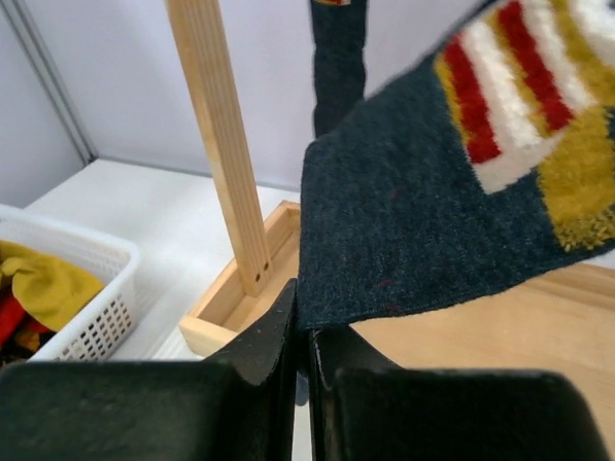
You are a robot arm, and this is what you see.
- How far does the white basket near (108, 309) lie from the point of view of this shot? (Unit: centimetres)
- The camera is 41.9 cm from the white basket near (108, 309).
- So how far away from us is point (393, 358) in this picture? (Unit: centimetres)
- Approximately 42.1 cm.
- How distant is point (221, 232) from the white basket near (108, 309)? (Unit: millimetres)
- They're about 233 mm apart.
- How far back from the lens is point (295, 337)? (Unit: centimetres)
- Point (295, 337) sits about 9.2 cm away.
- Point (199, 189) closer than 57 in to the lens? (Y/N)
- Y
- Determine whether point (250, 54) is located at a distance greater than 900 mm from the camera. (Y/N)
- N
